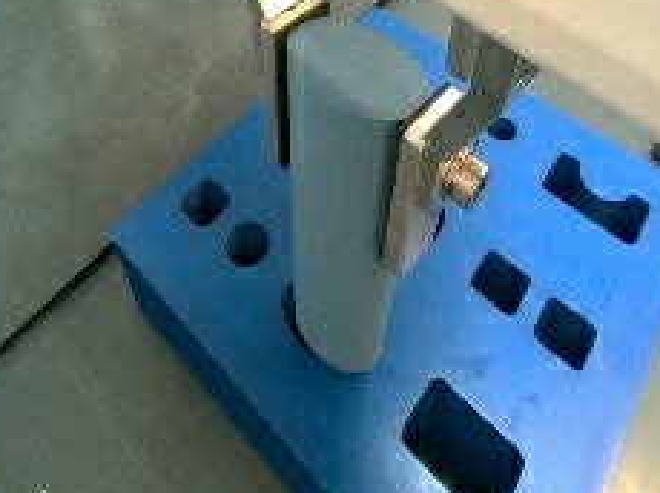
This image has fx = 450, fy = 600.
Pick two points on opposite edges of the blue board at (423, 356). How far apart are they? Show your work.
Physical span: about 24.6 cm
Edges: (281, 474), (653, 167)
Span in pixels = sqrt((653 - 281)^2 + (474 - 167)^2) = 482 px
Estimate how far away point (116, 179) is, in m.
0.29
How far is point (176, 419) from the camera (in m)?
0.24
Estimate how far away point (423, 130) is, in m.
0.11
